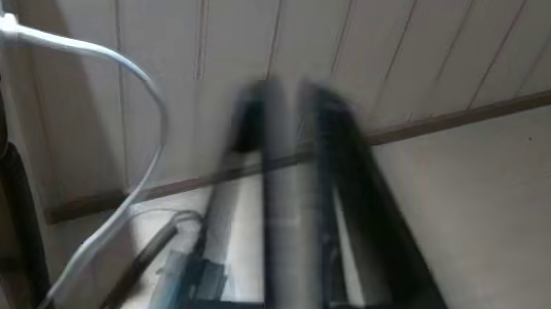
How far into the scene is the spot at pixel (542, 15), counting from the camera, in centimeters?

about 101.2 centimeters

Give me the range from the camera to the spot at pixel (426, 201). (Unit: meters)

about 1.079 meters

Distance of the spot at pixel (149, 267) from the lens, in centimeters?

about 103.4 centimeters

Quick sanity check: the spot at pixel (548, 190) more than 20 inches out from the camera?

yes

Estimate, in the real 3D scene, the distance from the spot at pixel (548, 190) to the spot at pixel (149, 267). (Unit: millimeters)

about 655 millimeters

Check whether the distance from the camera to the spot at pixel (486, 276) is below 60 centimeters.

no

